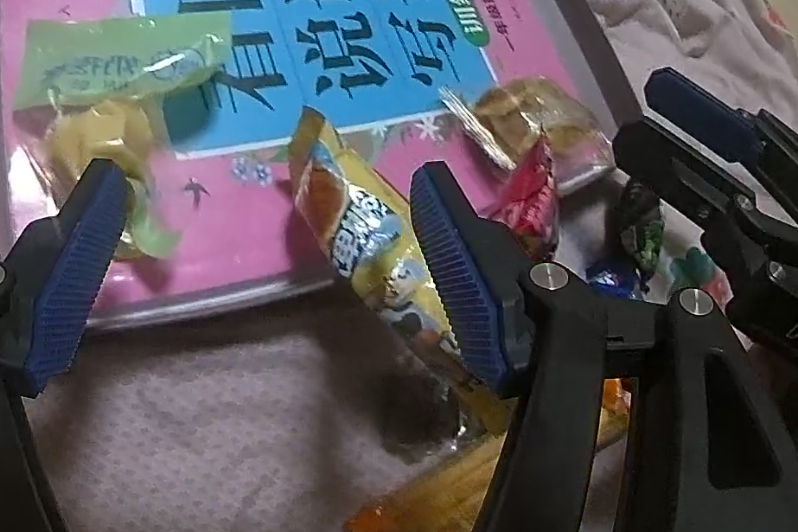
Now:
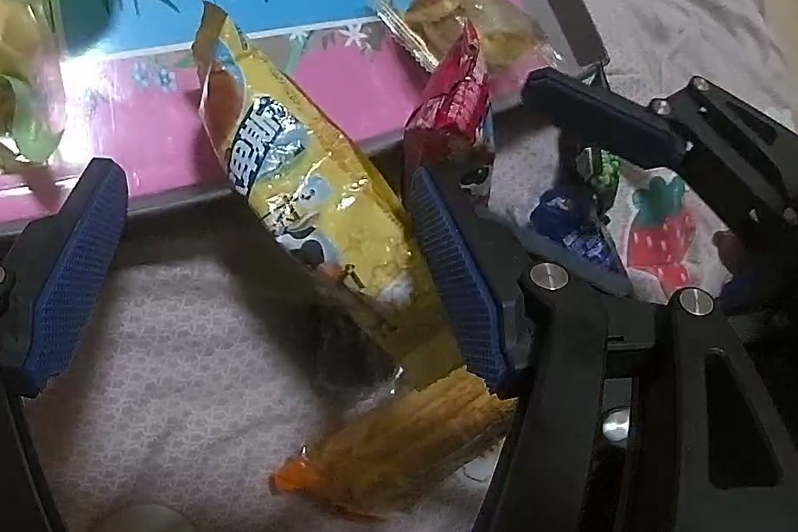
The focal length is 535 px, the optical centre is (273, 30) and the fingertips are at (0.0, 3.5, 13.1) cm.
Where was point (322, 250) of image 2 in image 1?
[420, 320]
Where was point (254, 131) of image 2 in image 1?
[355, 222]
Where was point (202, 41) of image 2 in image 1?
[300, 140]
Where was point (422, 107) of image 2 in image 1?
[502, 209]
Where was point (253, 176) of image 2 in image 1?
[356, 260]
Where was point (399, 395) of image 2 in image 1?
[466, 450]
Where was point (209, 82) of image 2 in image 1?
[309, 179]
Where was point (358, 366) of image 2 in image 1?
[428, 425]
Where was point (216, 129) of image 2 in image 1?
[318, 220]
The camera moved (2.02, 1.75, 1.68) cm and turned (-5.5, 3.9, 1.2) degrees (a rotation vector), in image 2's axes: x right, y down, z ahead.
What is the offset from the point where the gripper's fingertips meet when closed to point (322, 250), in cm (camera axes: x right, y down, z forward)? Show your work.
Same point in image 1: (420, 320)
Lens distortion: too large to triangulate
Depth ≈ 11.6 cm
Right of the camera ≈ 1.1 cm
Down from the camera ≈ 5.1 cm
From the fingertips = (right, down, depth) - fingertips = (1.1, 5.1, 11.6) - (0.0, 3.5, 13.1) = (1.1, 1.6, -1.5) cm
Between the fingers? maybe
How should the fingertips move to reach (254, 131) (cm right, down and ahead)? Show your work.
Same point in image 1: (355, 222)
Lens distortion: too large to triangulate
Depth ≈ 13.0 cm
Right of the camera = (x - centre x) × depth / focal length = (254 - 273) × 13.0 / 535 = -0.5 cm
Down from the camera = (y - centre y) × depth / focal length = (131 - 30) × 13.0 / 535 = 2.5 cm
From the fingertips = (right, down, depth) - fingertips = (-0.5, 2.5, 13.0) - (0.0, 3.5, 13.1) = (-0.5, -1.0, -0.1) cm
Between the fingers? yes
